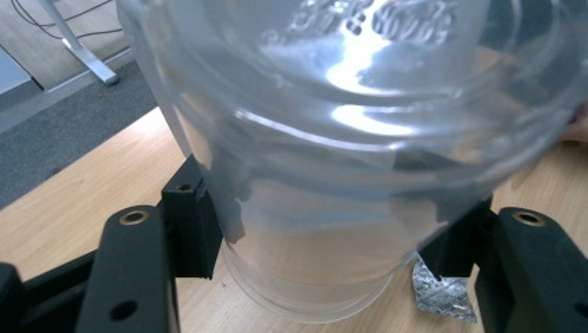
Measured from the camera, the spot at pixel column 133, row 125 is 0.471m away.
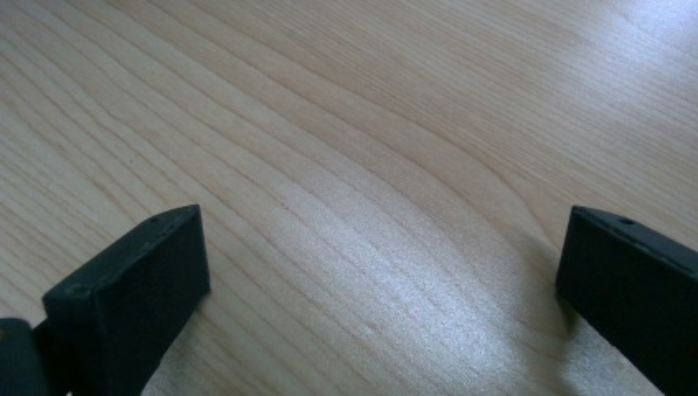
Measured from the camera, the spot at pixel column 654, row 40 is 0.138m away.
